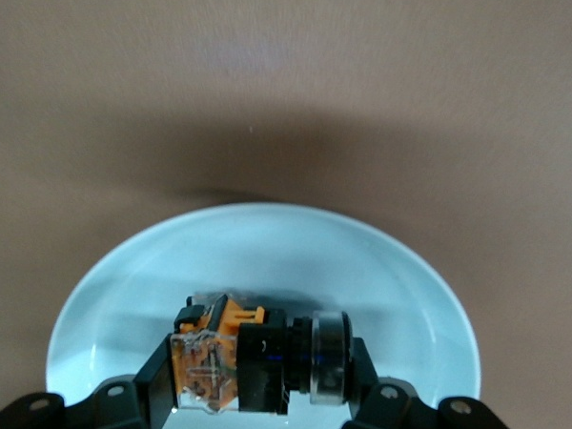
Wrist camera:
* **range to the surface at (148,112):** 13.6 centimetres
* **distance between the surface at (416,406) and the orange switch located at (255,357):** 5.5 centimetres
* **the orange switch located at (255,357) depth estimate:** 13.1 centimetres
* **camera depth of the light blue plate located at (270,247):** 14.8 centimetres
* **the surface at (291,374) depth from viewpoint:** 13.6 centimetres
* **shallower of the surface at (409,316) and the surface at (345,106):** the surface at (345,106)
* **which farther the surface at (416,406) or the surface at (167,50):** the surface at (167,50)
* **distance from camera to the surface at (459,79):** 13.4 centimetres
